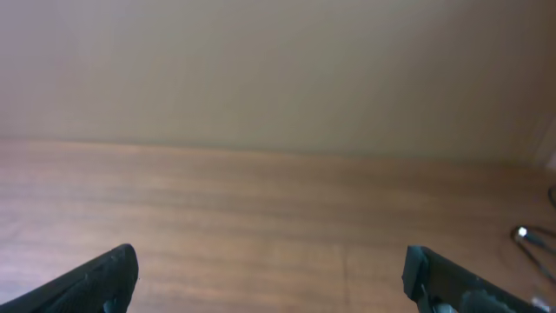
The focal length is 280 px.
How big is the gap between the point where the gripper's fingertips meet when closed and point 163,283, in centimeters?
27.2

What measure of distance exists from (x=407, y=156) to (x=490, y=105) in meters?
0.190

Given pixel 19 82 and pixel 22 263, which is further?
pixel 19 82

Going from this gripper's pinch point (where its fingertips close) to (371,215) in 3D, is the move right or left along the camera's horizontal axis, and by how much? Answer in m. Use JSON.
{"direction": "right", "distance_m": 0.148}

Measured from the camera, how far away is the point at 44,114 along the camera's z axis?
663 mm

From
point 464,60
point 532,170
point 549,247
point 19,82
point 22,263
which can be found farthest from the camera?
point 19,82

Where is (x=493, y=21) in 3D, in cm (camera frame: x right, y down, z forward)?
(40.0, -24.5, 51.0)

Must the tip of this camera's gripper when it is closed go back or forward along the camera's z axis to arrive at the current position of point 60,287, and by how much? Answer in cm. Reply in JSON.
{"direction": "back", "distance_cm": 3.2}

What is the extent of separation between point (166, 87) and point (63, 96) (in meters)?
0.250

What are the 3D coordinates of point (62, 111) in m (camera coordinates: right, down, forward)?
(-0.502, -0.103, 0.657)

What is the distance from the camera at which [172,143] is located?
0.671 m

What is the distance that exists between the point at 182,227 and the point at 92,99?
17.23 inches

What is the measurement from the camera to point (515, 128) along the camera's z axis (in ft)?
1.933

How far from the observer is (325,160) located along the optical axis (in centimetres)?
61.0

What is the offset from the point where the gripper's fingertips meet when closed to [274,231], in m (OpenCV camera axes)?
(-0.001, 0.072, 0.300)

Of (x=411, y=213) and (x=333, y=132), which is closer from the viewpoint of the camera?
(x=411, y=213)

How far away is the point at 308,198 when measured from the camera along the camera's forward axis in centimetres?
47.3

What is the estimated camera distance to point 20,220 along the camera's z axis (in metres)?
0.407

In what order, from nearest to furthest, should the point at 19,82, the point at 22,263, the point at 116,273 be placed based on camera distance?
1. the point at 116,273
2. the point at 22,263
3. the point at 19,82

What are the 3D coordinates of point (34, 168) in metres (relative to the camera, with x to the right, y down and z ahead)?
(-0.478, 0.025, 0.553)

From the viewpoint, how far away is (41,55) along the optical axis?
0.603 m

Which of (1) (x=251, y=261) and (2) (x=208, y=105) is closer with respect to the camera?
(1) (x=251, y=261)

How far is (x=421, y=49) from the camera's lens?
541 millimetres

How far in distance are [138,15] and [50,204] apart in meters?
0.382

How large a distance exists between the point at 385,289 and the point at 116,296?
30.1 cm

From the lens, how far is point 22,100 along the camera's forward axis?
65.2 cm

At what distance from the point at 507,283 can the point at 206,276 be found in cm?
34.5
